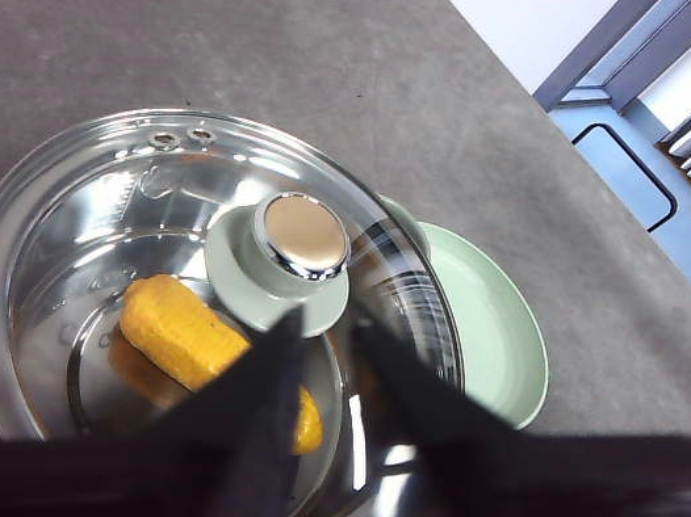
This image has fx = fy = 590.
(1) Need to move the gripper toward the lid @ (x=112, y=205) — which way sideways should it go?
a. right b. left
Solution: b
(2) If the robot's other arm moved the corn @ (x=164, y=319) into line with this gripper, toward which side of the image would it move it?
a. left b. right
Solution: b
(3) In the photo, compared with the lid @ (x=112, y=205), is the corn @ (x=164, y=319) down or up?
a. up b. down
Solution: b
